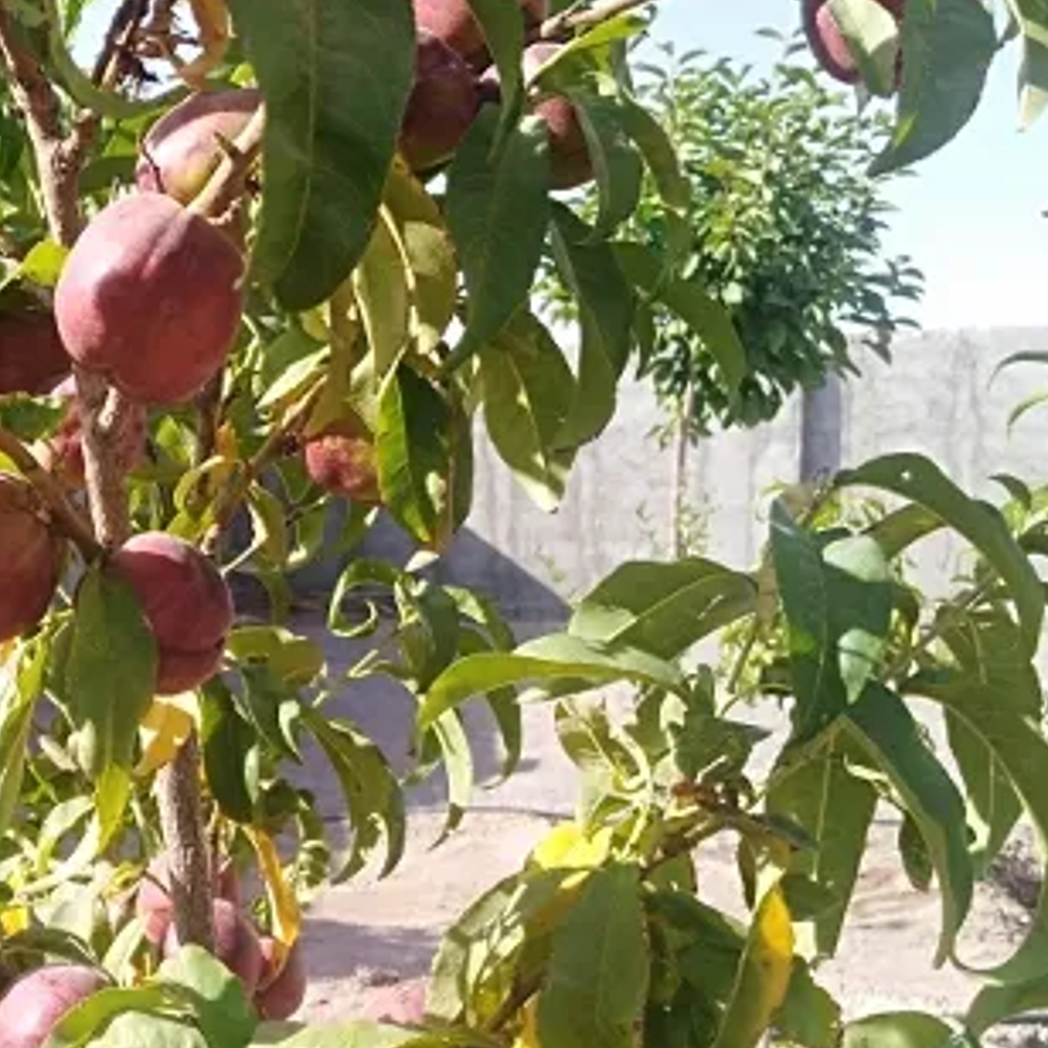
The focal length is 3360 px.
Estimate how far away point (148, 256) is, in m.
1.049
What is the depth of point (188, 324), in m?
1.053
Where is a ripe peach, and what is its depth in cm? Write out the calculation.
Position in the image: (151, 297)
Edges: (141, 195), (161, 399)
Size in the image = sqrt((161 - 141)**2 + (399 - 195)**2) = 205 px
Real size ~ 6.4 cm
Distance = focal length * real size / size in the image = 3360 * 6.4 / 205 = 104.9 cm
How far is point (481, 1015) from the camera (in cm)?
125.0
